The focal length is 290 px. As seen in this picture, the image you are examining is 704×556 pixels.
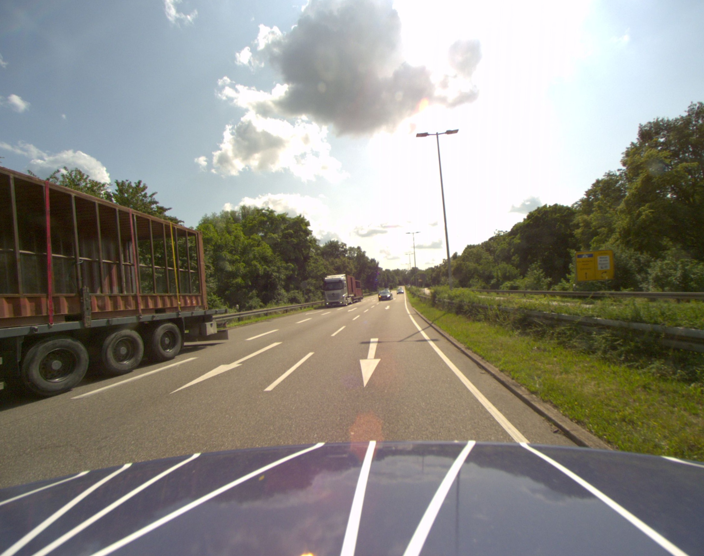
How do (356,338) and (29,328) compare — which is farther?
(356,338)

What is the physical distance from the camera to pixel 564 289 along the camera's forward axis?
23.1m

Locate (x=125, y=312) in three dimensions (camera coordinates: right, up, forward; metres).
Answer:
(-5.08, -0.81, 7.02)

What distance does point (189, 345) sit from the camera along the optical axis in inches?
438

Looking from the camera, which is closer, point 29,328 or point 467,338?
point 29,328

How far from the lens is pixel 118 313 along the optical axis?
6.85m

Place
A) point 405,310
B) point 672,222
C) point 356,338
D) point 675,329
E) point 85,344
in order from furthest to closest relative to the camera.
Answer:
1. point 672,222
2. point 405,310
3. point 356,338
4. point 85,344
5. point 675,329

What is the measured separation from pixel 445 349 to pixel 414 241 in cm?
3946

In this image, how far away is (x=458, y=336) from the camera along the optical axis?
28.1ft

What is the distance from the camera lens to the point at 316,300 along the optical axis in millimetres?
40411

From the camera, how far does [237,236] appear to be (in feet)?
103

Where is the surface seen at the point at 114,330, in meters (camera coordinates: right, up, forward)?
(-5.06, -1.15, 6.65)

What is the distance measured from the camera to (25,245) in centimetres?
751

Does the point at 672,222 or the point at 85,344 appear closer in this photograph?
the point at 85,344

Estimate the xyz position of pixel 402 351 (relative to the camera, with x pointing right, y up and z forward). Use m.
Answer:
(1.40, -2.03, 7.85)

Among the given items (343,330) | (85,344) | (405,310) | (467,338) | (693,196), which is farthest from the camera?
(693,196)

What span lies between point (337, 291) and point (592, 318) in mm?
30580

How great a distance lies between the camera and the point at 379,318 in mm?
17608

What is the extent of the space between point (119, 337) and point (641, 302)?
76.9 ft

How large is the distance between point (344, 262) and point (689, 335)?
63.2 meters

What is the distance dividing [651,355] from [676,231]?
31.3 meters

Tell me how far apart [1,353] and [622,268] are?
29920mm

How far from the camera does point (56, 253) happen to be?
26.6 feet
